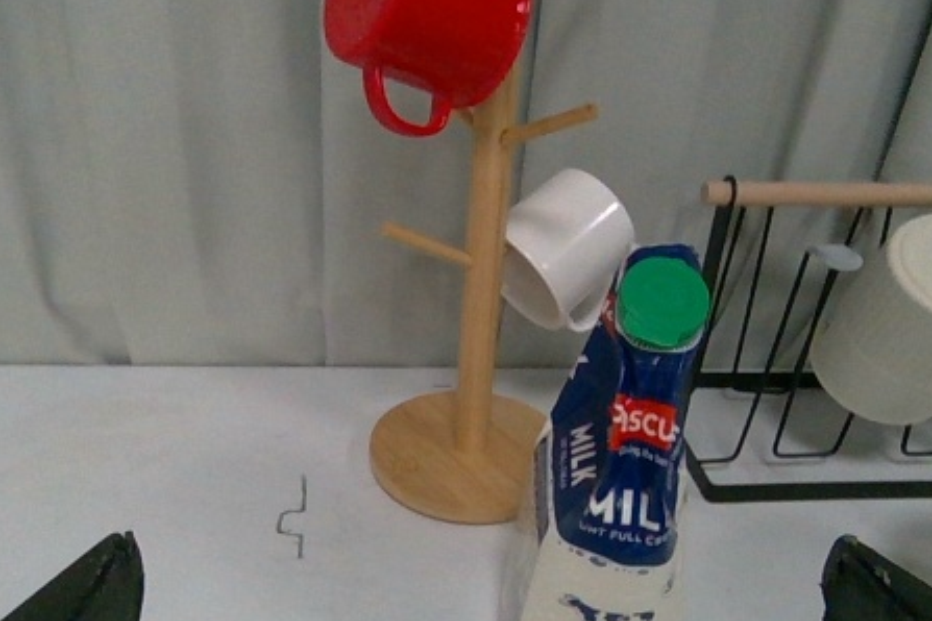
[request] If a text caption were centered exactly between the green cap at (664, 292) and the cup, on which side of the caption would the cup be: right or left?
[reply] left
[request] Trading the positions of the green cap at (664, 292) and the cup, which of them, the green cap at (664, 292) or the cup, moves to the left?
[reply] the green cap
[request] Which is safer from a crop that removes the bottom part of the photo, the green cap at (664, 292) or the cup?
[reply] the cup
[request] After mirroring the image top-to-bottom, which would appear higher, the cup or the green cap at (664, 292)?
[reply] the green cap
